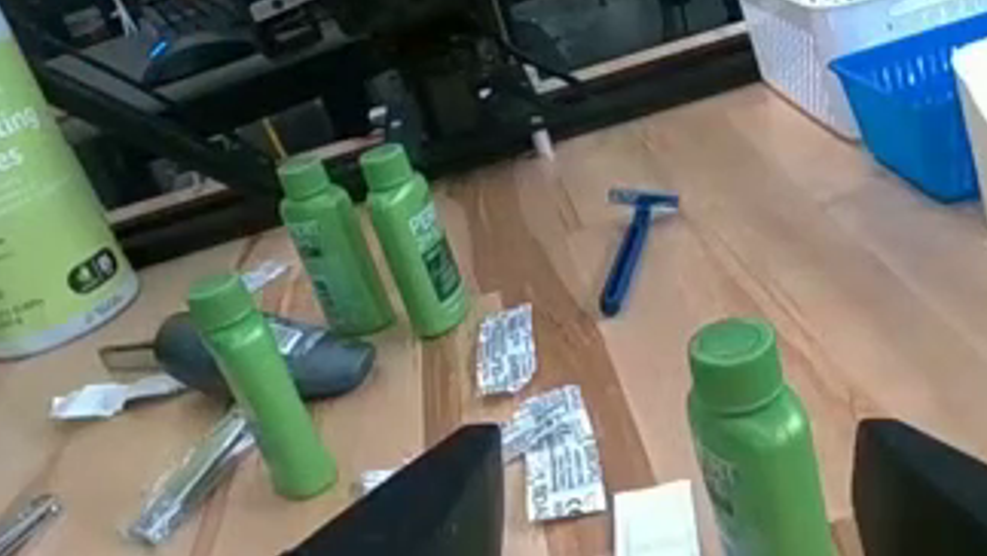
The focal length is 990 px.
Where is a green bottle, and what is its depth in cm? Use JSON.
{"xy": [747, 413], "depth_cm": 25.1}
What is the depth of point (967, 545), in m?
0.080
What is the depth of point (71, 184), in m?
0.635
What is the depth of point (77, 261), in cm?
63.4
